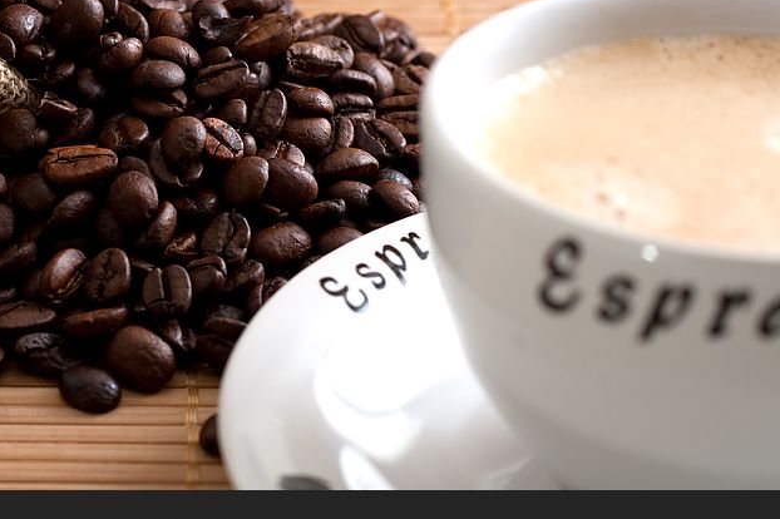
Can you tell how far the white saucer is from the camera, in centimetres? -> 32.8 centimetres
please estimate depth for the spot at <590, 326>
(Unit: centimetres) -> 28.7 centimetres
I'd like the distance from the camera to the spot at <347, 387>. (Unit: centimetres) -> 32.7 centimetres
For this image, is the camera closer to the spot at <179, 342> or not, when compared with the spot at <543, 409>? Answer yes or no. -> no
